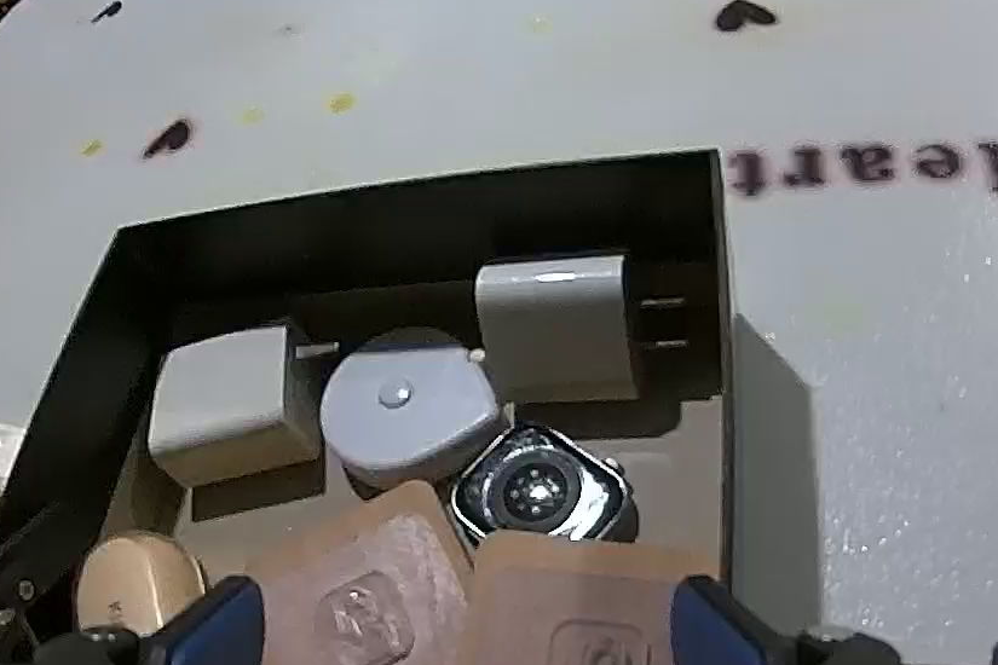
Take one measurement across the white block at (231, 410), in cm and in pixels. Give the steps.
Physical span ~ 4.7 cm
Opposite edges: (214, 337), (246, 474)
Span in the image = sqrt((246 - 214)**2 + (474 - 337)**2) = 141 px
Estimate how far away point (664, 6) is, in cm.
37.7
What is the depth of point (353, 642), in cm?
22.7
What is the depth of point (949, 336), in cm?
24.5
